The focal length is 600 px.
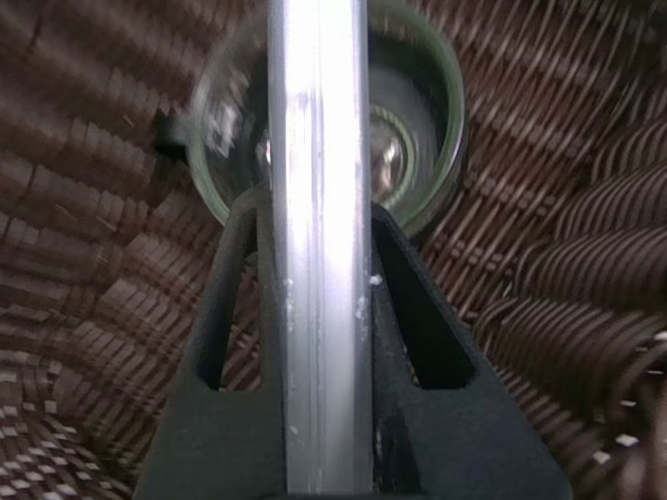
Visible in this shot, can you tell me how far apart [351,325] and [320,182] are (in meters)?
0.02

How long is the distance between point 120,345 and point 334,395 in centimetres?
15.3

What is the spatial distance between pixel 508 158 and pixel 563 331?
0.07 metres

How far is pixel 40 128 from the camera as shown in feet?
0.57

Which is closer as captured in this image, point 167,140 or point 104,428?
point 167,140

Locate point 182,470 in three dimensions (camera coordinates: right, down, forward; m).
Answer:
(-0.018, 0.027, 0.072)

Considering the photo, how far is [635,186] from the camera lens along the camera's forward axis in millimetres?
153

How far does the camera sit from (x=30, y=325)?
0.21 metres

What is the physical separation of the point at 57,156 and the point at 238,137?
65 mm

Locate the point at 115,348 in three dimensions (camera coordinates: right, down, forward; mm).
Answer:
(-84, 38, 222)

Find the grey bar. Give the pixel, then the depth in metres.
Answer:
(322,170), 0.096 metres

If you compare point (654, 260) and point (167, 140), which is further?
point (167, 140)

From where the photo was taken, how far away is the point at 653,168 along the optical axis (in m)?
0.15

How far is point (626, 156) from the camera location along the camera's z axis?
17.1 centimetres

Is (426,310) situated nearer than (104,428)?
Yes

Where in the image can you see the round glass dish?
(438, 115)

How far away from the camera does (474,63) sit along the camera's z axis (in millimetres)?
205

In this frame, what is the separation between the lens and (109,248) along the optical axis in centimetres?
21.9

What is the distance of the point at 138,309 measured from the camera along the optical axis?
0.22m
